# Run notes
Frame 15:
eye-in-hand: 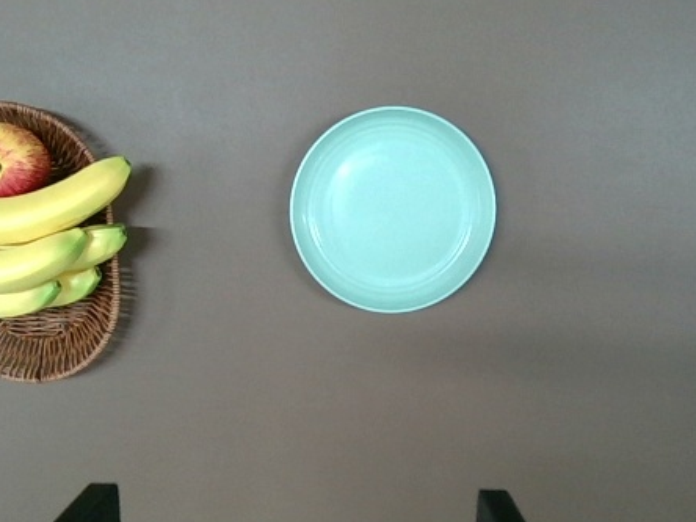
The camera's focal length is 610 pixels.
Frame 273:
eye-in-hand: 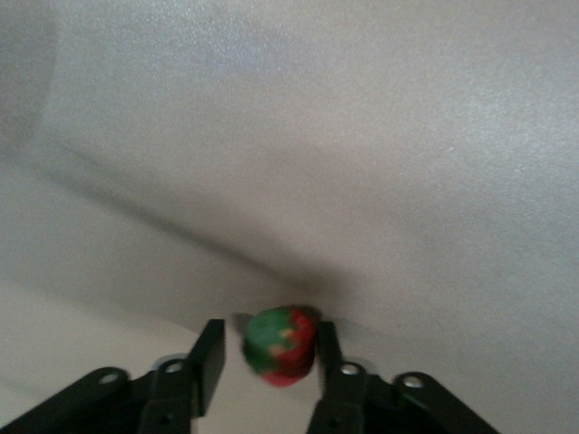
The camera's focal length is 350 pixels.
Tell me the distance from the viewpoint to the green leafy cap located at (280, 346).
142 mm

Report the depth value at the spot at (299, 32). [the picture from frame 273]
128 mm

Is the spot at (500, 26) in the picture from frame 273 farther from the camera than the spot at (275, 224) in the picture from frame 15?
no

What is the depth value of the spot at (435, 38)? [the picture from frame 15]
599 mm

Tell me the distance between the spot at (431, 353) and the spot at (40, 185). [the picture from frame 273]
197 mm

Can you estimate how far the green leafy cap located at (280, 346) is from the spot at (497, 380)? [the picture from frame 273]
105 mm

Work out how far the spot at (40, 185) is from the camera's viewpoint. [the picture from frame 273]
160 mm

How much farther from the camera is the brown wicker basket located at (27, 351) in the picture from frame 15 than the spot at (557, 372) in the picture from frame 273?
473 mm

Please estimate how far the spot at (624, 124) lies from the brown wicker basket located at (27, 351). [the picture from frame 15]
654 mm

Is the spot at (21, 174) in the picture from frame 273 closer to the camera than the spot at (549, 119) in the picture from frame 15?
yes

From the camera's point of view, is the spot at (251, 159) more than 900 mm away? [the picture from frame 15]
no

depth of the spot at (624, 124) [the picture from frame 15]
608 mm

